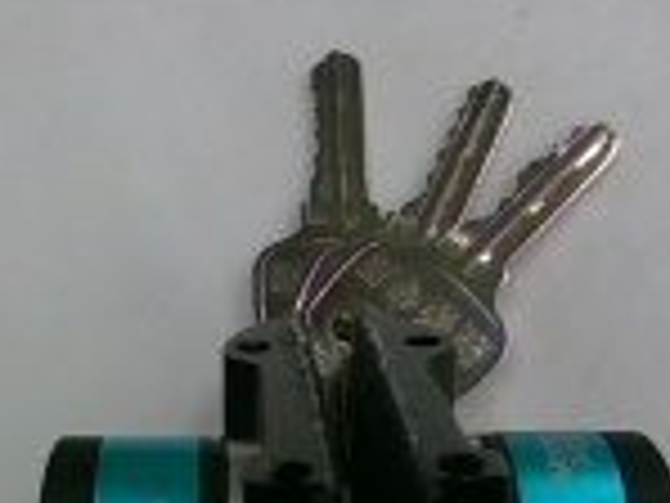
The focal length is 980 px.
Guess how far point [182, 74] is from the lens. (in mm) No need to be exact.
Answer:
155 mm
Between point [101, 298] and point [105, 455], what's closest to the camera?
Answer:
Point [105, 455]
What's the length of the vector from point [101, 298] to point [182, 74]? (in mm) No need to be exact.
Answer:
39 mm
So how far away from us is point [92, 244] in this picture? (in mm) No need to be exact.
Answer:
141 mm
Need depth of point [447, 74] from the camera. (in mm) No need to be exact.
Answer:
150 mm
